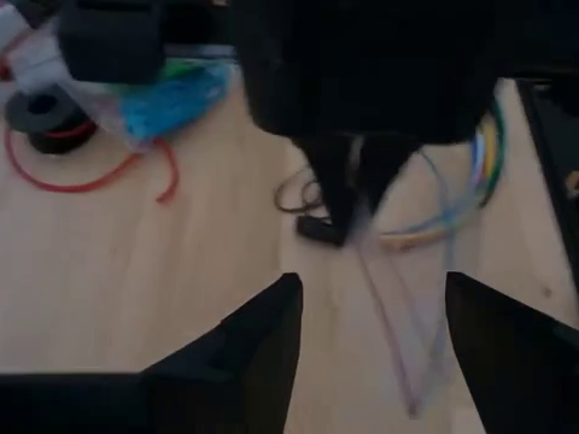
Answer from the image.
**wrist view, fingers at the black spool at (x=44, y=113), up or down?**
up

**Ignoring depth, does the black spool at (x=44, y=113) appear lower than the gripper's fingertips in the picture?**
no

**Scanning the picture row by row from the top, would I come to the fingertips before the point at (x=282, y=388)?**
yes

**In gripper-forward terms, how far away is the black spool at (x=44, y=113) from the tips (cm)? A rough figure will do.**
27 cm

